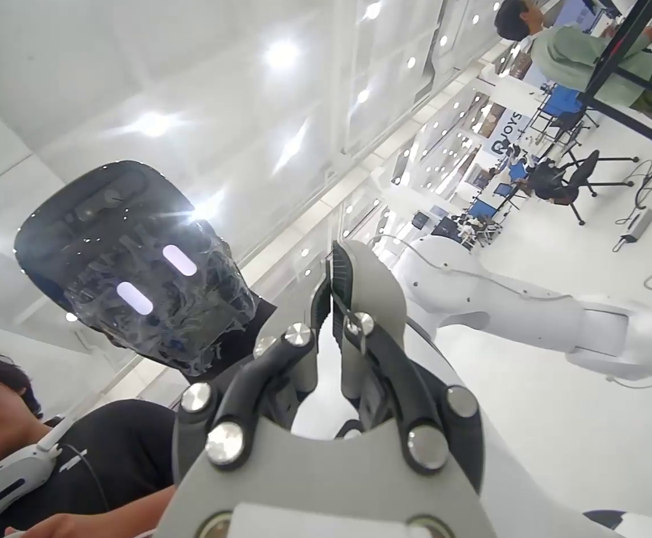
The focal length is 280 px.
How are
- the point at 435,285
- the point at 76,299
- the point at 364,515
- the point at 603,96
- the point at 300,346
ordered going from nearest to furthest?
the point at 364,515 → the point at 300,346 → the point at 76,299 → the point at 435,285 → the point at 603,96

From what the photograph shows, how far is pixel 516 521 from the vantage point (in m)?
0.23

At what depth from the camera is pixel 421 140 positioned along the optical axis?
558.7 cm

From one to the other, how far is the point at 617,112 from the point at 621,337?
0.80 m

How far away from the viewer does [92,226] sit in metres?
0.23

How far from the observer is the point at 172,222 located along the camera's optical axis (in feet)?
0.88

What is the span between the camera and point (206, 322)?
27.3 cm

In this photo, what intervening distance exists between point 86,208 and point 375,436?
29.9cm

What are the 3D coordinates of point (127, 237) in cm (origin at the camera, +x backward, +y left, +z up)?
(-24.6, 18.6, 3.0)

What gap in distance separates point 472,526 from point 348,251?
8.3cm

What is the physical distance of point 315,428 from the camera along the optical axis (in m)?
0.22

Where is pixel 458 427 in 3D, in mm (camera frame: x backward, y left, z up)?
(-66, -32, -38)

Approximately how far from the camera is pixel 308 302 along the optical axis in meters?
0.10

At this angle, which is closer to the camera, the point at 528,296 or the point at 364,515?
the point at 364,515

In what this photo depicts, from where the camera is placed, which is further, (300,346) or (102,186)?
(102,186)

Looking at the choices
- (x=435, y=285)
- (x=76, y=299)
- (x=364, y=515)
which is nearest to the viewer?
(x=364, y=515)

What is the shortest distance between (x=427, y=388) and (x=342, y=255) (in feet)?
0.19

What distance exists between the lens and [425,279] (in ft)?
1.19

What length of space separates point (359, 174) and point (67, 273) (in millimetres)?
5142

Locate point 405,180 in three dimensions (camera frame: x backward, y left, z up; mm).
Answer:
(-5764, -1751, 1898)

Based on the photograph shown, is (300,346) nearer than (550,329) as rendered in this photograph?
Yes

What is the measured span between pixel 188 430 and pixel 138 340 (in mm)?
242

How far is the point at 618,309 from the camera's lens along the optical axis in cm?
36.7
